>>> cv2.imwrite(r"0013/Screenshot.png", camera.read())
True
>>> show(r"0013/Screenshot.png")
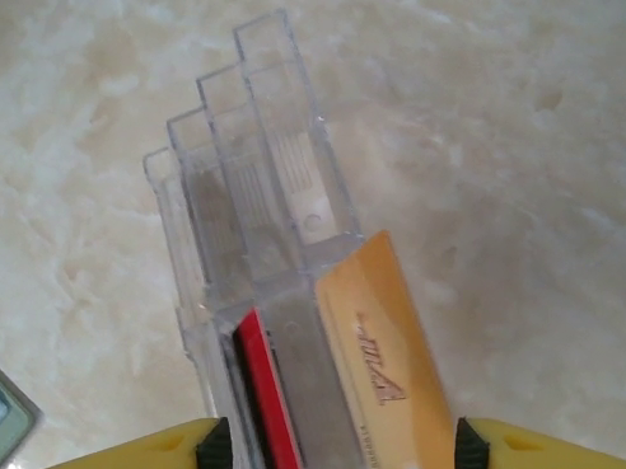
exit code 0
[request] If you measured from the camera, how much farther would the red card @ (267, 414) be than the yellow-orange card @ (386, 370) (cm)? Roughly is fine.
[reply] 3
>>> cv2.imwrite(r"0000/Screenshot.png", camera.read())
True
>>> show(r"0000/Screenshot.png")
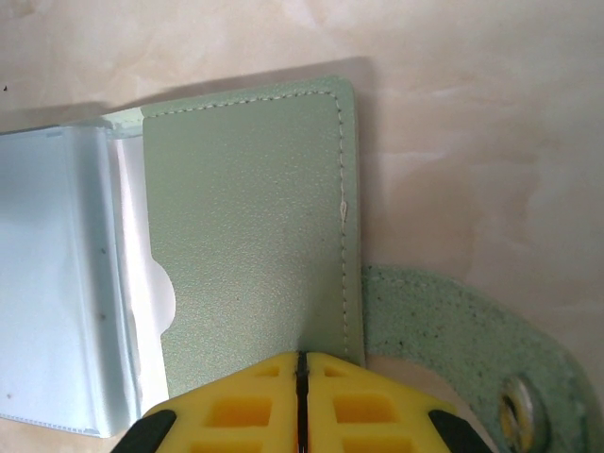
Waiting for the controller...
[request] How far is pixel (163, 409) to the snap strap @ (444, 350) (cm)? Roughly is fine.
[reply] 6
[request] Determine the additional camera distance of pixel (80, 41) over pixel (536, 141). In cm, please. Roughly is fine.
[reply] 5
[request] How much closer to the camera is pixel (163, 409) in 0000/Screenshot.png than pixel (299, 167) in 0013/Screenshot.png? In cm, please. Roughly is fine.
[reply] 23
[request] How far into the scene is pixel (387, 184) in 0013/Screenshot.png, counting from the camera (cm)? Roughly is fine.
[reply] 28
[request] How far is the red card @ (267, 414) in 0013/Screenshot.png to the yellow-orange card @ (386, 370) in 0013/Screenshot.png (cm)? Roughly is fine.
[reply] 6
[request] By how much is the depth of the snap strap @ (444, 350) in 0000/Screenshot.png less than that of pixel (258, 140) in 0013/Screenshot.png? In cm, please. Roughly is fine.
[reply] 22
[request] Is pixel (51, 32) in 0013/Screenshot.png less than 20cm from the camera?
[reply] No
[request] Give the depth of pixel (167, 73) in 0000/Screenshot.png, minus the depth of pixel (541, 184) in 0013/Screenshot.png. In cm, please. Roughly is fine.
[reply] -17
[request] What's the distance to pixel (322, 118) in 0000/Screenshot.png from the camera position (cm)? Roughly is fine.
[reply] 8
